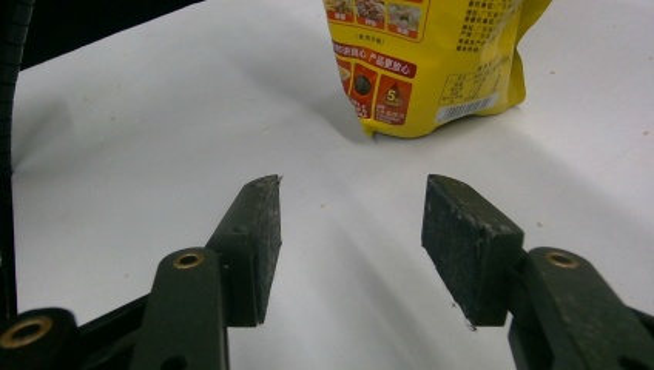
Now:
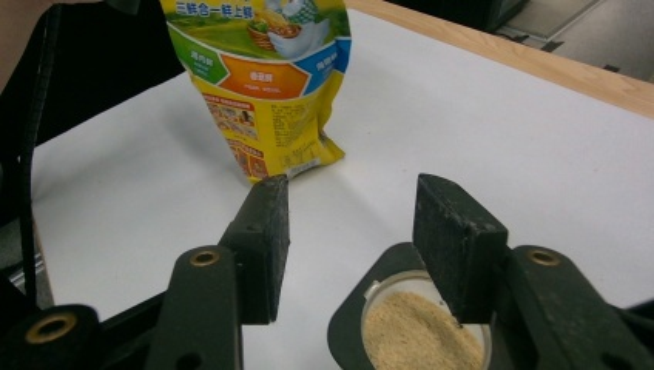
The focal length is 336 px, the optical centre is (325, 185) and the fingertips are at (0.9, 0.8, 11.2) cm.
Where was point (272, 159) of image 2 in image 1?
[432, 81]
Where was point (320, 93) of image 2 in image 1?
out of view
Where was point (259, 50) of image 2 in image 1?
out of view
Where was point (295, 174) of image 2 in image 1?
[446, 122]
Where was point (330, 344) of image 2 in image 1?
out of view
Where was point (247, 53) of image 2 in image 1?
out of view
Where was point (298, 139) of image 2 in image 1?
[494, 42]
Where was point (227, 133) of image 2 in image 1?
[343, 31]
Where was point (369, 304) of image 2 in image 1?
out of view
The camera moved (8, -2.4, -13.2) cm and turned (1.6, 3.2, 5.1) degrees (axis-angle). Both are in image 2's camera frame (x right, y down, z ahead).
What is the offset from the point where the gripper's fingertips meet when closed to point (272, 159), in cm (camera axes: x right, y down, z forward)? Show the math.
Same point in image 1: (432, 81)
Lens distortion: small
Corrected for the turn = (432, 81) rotated by (-1.6, -3.2, -5.1) degrees = (402, 85)
Disparity in x = 402 - 272 = 130 px
Pixels from centre = 402 - 325 = 77 px
Depth = (focal length × move right - pixels from centre × move ahead) / disparity = (336 × 8 - 77 × (-13.2)) / 130 = (2688 - (-1016.4)) / 130 = 3704.4 / 130 = 28.5 cm
Right of the camera = (x - centre x) × depth / focal length = (272 - 325) × 28.5 / 336 = -4.5 cm
Down from the camera = (y - centre y) × depth / focal length = (159 - 185) × 28.5 / 336 = -2.2 cm
From the fingertips = (right, down, depth) - fingertips = (-4.5, -2.2, 28.5) - (0.9, 0.8, 11.2) = (-5.4, -3.0, 17.3) cm
Between the fingers? no
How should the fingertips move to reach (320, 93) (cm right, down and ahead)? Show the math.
Same point in image 1: out of view, so can't triangulate
Estimated depth ≈ 25.4 cm
Right of the camera = (x - centre x) × depth / focal length = (320 - 325) × 25.4 / 336 = -0.4 cm
Down from the camera = (y - centre y) × depth / focal length = (93 - 185) × 25.4 / 336 = -7.0 cm
From the fingertips = (right, down, depth) - fingertips = (-0.4, -7.0, 25.4) - (0.9, 0.8, 11.2) = (-1.3, -7.8, 14.2) cm
Between the fingers? no
